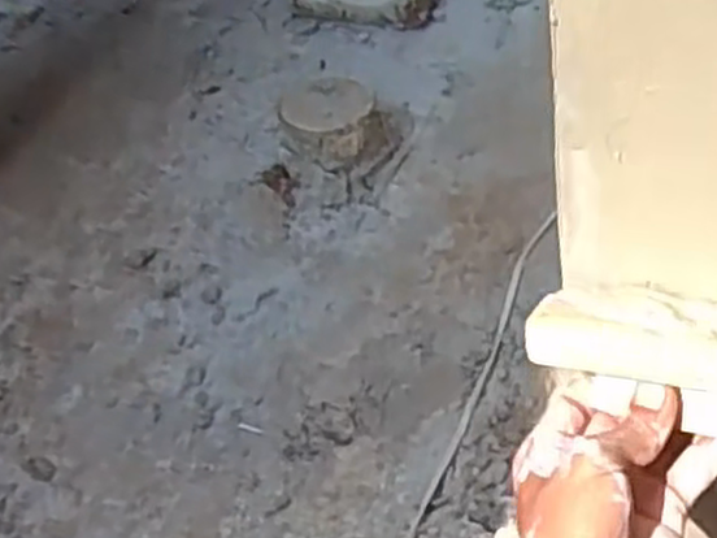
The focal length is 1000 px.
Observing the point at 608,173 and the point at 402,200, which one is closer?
the point at 608,173

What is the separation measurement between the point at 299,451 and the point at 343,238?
0.889 ft

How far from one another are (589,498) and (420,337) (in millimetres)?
686

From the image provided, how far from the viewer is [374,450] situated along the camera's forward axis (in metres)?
1.04

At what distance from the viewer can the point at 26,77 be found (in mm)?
1508

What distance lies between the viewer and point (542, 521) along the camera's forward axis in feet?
1.43

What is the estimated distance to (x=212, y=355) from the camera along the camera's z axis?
3.744 feet

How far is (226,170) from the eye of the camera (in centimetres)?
131.1

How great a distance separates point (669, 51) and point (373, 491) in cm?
70.7

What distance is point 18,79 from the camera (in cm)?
150.3

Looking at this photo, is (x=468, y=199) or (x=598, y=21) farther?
(x=468, y=199)

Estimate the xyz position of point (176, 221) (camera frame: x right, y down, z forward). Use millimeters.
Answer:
(-226, -61, 1279)

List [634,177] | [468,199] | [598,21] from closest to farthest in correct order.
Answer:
[598,21] < [634,177] < [468,199]

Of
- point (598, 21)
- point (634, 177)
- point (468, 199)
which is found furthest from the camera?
point (468, 199)

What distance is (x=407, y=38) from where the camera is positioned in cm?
143.1

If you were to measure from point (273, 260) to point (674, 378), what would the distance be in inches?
31.50

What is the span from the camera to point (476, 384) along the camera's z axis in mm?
1042

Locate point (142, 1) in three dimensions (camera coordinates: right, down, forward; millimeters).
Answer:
(-337, -418, 1572)

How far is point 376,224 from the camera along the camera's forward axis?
1211 millimetres

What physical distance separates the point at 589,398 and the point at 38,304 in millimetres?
871

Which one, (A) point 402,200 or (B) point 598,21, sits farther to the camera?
(A) point 402,200

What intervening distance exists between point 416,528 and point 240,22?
85.2 cm

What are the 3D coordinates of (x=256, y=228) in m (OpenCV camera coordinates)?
(-0.123, -0.051, 1.242)
